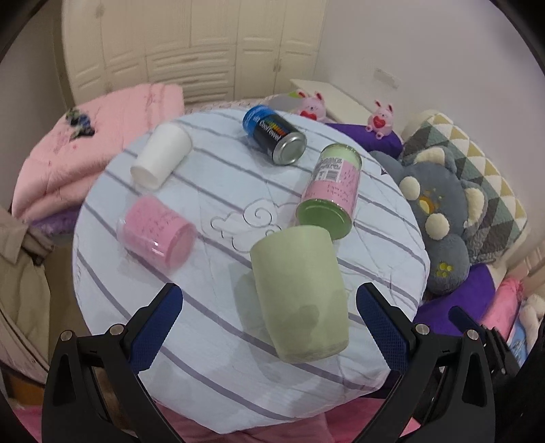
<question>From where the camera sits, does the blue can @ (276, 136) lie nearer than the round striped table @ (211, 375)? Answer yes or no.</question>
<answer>no</answer>
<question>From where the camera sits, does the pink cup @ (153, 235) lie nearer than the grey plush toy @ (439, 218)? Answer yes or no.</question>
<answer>yes</answer>
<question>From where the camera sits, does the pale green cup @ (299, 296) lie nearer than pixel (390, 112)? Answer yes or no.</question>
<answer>yes</answer>
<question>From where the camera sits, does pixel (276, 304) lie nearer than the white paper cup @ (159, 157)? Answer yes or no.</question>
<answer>yes</answer>
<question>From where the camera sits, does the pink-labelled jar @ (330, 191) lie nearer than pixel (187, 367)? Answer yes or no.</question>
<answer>no</answer>
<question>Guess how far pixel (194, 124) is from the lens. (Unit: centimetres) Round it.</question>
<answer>38</answer>
